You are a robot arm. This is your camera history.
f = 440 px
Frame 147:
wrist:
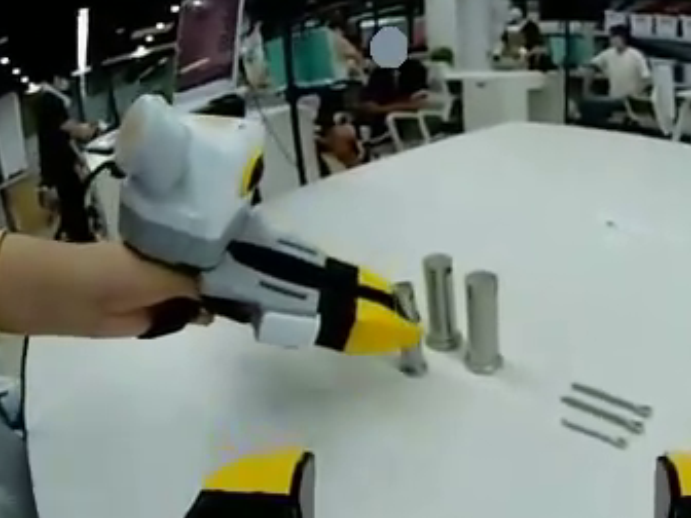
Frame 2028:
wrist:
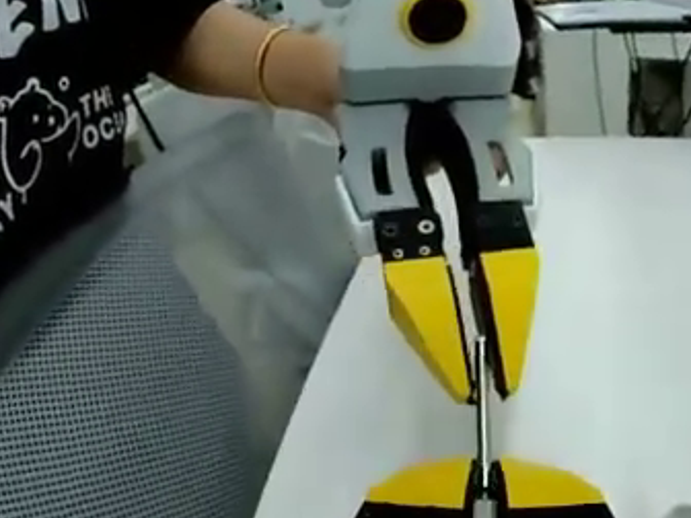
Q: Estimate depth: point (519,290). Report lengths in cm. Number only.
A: 12.9
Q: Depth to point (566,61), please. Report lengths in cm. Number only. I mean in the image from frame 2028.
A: 159.3
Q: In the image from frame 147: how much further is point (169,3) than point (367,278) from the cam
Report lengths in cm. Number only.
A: 434.4
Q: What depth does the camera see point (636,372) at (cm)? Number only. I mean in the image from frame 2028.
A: 20.7
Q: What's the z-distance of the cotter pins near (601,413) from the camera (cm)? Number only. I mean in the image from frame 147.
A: 20.2
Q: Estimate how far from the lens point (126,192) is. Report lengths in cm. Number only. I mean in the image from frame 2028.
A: 26.3
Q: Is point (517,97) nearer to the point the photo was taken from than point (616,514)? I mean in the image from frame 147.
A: No
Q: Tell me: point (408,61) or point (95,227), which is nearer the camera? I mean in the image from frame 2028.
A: point (408,61)
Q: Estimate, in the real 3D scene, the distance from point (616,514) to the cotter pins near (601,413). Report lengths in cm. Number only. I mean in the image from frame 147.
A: 6.8
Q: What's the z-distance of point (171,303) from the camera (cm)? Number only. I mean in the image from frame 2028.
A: 26.1
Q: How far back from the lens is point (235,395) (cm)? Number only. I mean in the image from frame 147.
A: 28.3
